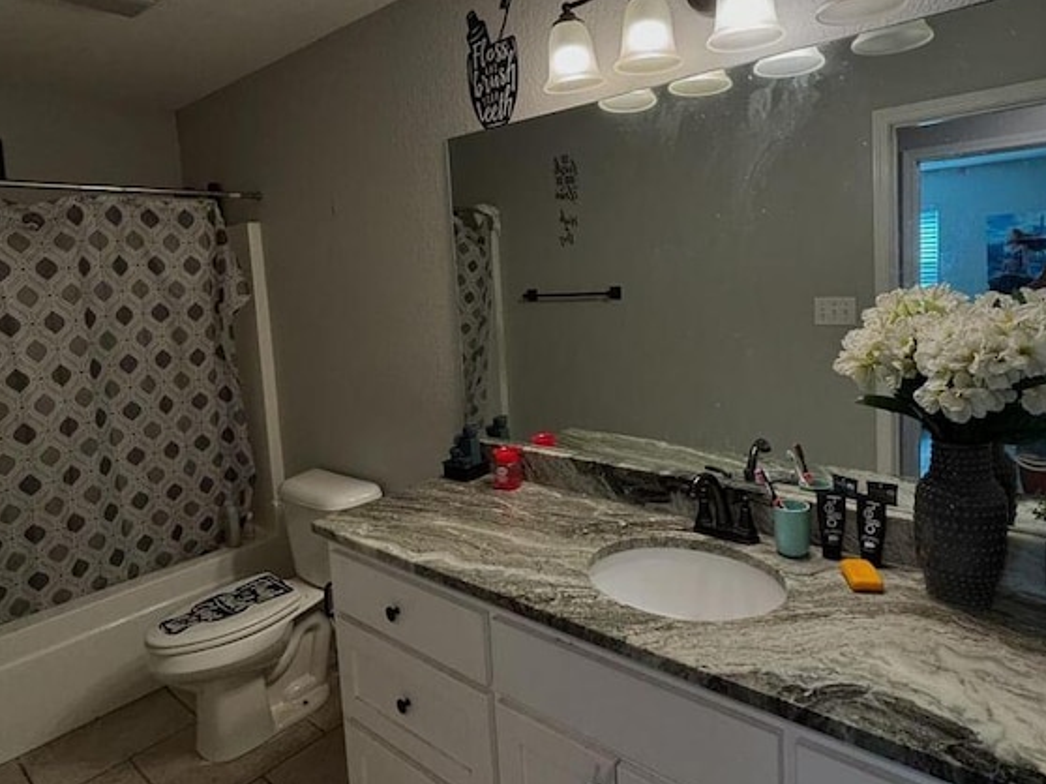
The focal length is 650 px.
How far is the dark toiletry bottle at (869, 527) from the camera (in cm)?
116.2
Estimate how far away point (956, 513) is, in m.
1.00
